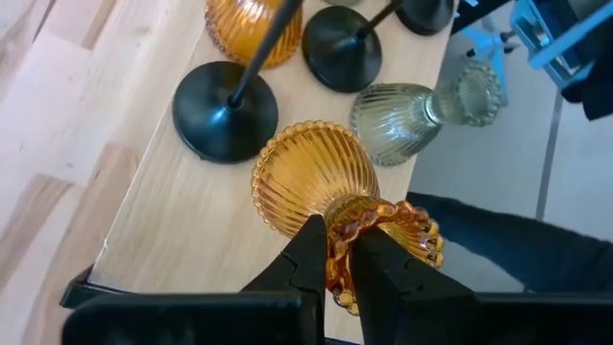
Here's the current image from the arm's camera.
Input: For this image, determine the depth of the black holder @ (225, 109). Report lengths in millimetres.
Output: Around 186 millimetres.
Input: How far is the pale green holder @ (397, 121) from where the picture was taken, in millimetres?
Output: It's about 223 millimetres away.
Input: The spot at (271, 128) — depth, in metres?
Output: 0.212 metres from the camera.
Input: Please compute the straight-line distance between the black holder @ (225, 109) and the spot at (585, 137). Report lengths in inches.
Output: I'd say 104.7 inches.
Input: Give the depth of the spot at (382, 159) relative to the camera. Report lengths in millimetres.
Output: Its depth is about 249 millimetres.
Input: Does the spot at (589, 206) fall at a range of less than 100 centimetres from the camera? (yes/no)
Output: No
